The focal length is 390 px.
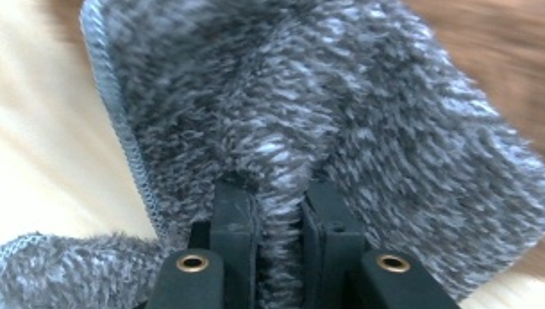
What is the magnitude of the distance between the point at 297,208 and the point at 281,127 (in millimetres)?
19

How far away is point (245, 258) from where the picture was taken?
73 mm

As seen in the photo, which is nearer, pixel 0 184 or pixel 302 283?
pixel 302 283

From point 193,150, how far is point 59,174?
10.8 centimetres

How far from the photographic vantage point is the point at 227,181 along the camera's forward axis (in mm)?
93

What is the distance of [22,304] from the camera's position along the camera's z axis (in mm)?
122

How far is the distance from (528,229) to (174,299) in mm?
81

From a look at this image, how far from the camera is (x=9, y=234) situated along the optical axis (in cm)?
15.5

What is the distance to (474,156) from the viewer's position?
0.092 metres

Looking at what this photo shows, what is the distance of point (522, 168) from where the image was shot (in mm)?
91

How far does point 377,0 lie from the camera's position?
93mm

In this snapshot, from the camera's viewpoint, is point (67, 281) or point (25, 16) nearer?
point (67, 281)

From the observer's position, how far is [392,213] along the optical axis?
101 millimetres

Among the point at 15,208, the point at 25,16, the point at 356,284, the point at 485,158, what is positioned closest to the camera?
the point at 356,284

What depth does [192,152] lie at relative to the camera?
0.101m

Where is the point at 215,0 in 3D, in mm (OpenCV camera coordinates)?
(-13, -35, 90)

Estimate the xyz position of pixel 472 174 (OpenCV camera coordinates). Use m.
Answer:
(0.046, 0.005, 0.093)

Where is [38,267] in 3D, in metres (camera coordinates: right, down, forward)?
(-0.084, 0.040, 0.130)

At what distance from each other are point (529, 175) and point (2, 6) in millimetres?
262

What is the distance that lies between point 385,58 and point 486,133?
2.8 centimetres

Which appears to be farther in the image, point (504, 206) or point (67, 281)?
point (67, 281)

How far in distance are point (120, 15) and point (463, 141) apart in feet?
0.273

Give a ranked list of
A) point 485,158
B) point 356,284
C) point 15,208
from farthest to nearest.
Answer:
point 15,208 > point 485,158 > point 356,284
